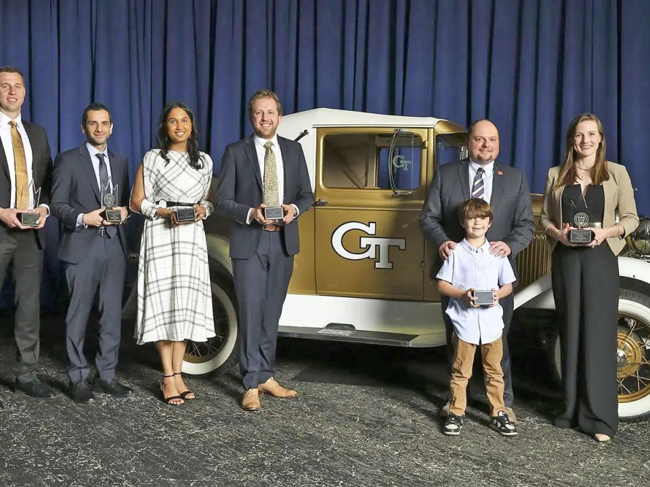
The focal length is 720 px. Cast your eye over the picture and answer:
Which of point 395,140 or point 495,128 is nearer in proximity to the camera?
point 495,128

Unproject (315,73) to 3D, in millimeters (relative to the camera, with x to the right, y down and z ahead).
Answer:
(-76, -1421, 6030)

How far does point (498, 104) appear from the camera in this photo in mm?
5536

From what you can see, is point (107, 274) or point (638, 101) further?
point (638, 101)

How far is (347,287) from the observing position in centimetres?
427

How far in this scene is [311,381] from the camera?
4.26m

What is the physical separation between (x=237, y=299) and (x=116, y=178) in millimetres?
935

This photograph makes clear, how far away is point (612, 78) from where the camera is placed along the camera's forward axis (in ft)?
17.2

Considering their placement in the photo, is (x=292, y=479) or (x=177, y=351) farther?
(x=177, y=351)

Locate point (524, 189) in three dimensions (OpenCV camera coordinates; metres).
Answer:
(0.97, -0.26, 3.51)

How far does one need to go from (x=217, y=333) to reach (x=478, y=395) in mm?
1575

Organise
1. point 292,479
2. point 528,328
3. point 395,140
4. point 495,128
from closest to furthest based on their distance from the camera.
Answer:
1. point 292,479
2. point 495,128
3. point 395,140
4. point 528,328

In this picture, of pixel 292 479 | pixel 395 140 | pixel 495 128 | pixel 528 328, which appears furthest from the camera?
pixel 528 328

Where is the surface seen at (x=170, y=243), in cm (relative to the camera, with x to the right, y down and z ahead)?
(-81, 0, 379)

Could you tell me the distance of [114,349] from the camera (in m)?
3.97

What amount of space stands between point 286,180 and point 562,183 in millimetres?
1378

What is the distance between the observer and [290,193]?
380 centimetres

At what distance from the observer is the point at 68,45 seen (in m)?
6.47

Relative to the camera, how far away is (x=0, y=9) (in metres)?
6.42

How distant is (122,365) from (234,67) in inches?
110

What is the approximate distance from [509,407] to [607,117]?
8.90 feet

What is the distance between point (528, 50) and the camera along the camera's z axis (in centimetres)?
542

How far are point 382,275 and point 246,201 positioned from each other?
954 millimetres
